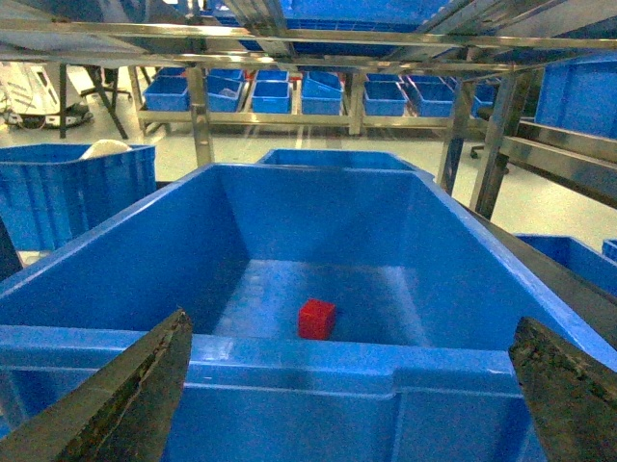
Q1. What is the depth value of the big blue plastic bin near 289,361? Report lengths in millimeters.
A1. 181 millimeters

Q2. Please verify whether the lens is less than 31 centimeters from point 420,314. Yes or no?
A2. no

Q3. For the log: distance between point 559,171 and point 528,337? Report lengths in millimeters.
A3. 782 millimeters

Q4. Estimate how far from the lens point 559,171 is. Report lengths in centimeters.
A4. 74.0 centimeters

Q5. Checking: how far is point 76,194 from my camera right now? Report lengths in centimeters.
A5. 70.2 centimeters

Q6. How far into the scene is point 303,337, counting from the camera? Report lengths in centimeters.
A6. 48.0 centimeters

